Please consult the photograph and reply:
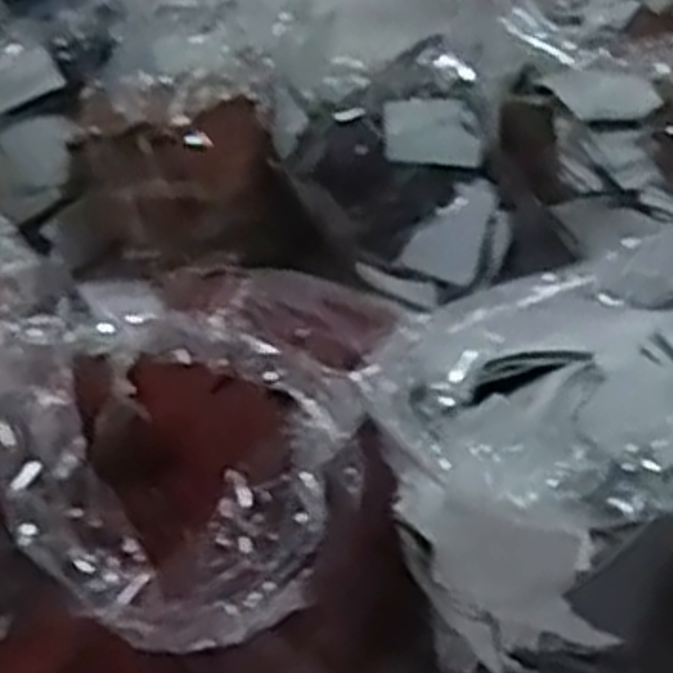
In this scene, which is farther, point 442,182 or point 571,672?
point 442,182

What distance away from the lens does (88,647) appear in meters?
0.687

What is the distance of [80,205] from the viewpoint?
1.103m

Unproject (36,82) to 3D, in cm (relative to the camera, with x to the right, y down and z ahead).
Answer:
(-24.9, -21.3, 112.1)

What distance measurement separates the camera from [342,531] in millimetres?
605

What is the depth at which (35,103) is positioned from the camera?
1106 mm

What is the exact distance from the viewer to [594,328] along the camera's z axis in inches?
26.54

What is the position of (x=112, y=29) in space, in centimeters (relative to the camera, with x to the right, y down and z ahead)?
(-18.7, -25.9, 112.0)

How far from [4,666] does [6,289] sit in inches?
7.74

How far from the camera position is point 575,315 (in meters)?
0.663

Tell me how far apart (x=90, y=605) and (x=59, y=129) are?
603 millimetres

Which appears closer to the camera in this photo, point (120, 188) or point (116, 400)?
point (116, 400)

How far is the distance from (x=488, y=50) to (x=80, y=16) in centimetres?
38.5

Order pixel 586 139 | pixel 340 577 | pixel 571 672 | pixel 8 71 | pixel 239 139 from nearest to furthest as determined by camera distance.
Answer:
pixel 571 672
pixel 340 577
pixel 586 139
pixel 239 139
pixel 8 71

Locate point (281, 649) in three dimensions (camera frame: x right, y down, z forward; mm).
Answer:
(-25, 148, 629)

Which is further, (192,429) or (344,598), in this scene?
(192,429)

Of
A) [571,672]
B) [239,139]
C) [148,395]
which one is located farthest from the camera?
[239,139]

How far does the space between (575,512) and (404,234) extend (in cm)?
44.1

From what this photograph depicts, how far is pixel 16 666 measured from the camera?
0.704m

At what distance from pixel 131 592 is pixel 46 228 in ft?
2.012

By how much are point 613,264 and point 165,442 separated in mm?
261

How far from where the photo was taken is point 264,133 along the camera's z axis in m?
1.004

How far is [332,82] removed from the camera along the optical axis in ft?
3.123
